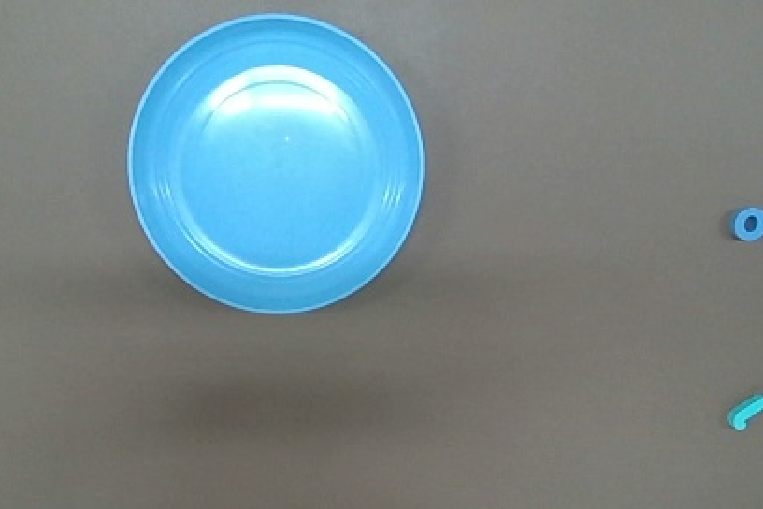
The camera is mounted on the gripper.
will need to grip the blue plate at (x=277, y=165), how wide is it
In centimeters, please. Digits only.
19.8

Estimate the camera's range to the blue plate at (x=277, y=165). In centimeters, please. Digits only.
50.2

